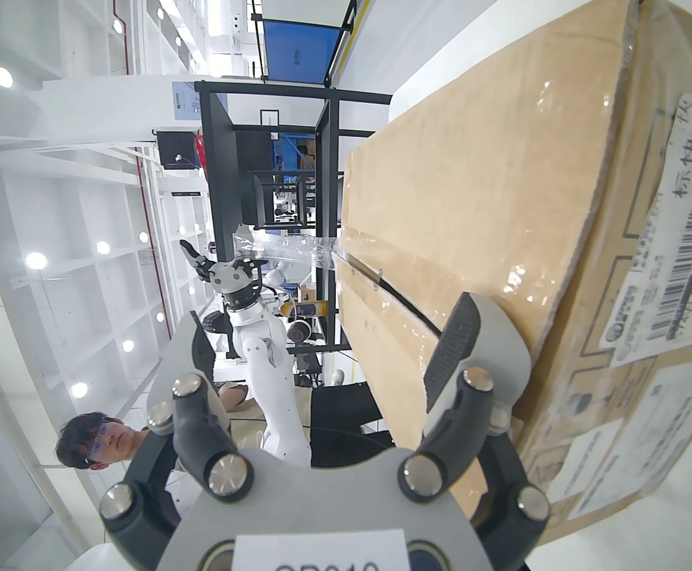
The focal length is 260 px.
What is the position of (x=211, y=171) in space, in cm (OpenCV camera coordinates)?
(-33.7, -30.9, 68.3)

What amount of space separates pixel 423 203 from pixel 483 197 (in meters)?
0.046

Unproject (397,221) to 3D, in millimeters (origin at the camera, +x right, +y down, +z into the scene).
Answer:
(41, -45, 178)

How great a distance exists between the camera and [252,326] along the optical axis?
1.718 feet

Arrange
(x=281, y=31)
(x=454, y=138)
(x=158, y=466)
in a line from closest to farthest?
1. (x=158, y=466)
2. (x=454, y=138)
3. (x=281, y=31)

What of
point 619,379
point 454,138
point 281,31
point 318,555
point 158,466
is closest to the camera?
point 318,555

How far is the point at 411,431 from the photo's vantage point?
17.9 centimetres

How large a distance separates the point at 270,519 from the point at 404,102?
614mm

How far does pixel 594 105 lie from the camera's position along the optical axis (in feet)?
0.198

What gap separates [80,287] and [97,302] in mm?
343

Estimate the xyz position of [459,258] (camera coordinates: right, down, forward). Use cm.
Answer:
(5.6, -1.3, 11.9)

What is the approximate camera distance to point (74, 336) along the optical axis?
10.904 ft

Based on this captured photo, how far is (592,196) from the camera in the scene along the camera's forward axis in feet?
0.215

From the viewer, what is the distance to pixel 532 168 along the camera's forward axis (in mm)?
79

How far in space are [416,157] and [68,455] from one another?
1268 mm

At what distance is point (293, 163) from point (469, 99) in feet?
11.404

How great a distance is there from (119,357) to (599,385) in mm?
5380

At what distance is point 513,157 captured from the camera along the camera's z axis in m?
0.086

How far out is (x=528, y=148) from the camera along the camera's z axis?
0.080m

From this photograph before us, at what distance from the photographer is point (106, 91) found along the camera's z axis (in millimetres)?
2652

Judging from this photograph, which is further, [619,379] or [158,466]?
[619,379]

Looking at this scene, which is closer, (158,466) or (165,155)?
(158,466)

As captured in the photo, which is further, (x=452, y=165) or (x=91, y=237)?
(x=91, y=237)
